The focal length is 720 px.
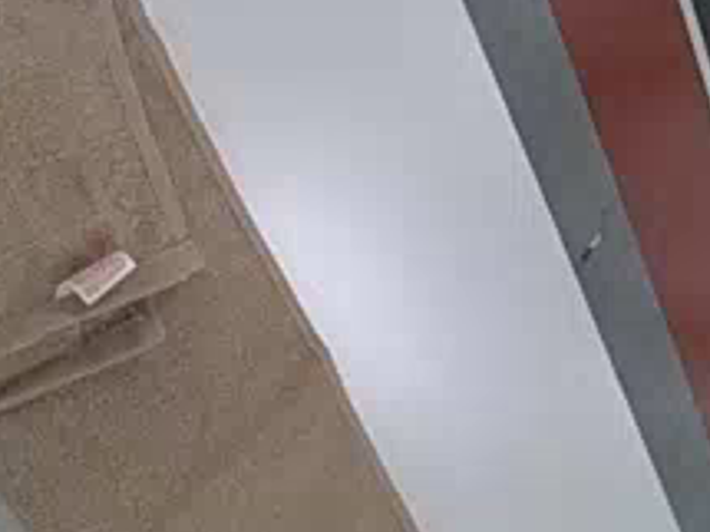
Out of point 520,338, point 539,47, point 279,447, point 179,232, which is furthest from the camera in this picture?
point 539,47

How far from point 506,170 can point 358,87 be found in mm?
151

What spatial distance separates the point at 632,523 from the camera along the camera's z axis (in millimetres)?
637

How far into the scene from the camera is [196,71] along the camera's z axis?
34.5 cm

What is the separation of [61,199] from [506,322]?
1.103 ft

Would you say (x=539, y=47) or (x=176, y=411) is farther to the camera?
(x=539, y=47)

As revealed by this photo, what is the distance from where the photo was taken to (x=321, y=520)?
38.8cm

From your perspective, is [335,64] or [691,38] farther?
[691,38]

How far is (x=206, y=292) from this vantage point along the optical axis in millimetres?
339

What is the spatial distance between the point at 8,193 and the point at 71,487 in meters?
0.126

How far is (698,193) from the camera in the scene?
282.0cm

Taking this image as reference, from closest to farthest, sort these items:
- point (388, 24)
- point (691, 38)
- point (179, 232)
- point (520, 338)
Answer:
point (179, 232) → point (388, 24) → point (520, 338) → point (691, 38)

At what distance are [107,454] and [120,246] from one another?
0.299 ft

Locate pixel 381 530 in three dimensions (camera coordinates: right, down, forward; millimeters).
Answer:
(13, 152, 419)

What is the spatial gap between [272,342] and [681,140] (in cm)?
270.4

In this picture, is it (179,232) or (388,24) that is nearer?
(179,232)

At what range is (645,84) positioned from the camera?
8.399 feet

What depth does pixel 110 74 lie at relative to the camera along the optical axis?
0.293m

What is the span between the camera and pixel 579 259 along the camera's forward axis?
2.235m

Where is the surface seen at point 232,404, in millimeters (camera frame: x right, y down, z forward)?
(-61, 69, 351)

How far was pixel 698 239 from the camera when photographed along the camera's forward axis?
280.8 cm

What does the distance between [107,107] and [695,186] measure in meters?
2.844

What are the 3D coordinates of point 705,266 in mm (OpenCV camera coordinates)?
(1276, -2, 2831)
